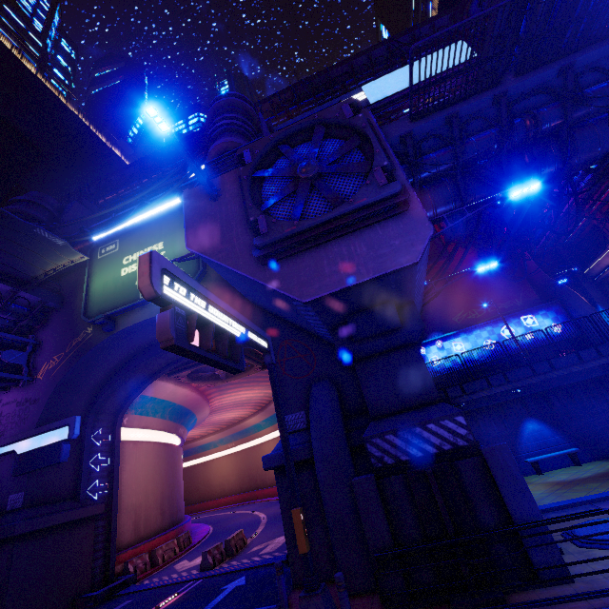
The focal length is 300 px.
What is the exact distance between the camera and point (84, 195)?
46875 millimetres

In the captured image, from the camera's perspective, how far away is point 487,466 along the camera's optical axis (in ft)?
24.6

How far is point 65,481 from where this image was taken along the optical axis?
53.3 feet

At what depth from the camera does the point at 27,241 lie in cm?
1472

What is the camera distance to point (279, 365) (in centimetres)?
1316

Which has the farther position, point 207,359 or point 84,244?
point 84,244

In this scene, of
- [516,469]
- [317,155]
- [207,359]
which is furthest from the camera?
[317,155]

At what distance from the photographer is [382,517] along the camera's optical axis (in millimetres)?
7637

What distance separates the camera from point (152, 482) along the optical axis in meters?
22.9

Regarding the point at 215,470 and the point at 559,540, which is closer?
the point at 559,540

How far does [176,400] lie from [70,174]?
70406 mm

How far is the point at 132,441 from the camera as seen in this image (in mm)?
21875

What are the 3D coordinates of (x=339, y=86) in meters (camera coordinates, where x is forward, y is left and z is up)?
(40.47, -4.62, 29.02)

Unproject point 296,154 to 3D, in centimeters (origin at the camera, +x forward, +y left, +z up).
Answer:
(950, 25, 468)

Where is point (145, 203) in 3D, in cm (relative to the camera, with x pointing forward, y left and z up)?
(2062, 1080, 686)

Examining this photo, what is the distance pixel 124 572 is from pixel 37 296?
53.4 ft

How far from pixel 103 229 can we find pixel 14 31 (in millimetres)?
100093

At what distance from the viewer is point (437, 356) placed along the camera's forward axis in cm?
2538

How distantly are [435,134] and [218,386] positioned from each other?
2744 centimetres

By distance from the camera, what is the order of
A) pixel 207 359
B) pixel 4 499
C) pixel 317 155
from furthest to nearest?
1. pixel 4 499
2. pixel 317 155
3. pixel 207 359

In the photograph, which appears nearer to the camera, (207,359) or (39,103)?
(207,359)

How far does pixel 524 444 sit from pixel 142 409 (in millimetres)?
24712

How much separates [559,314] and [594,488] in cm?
1682
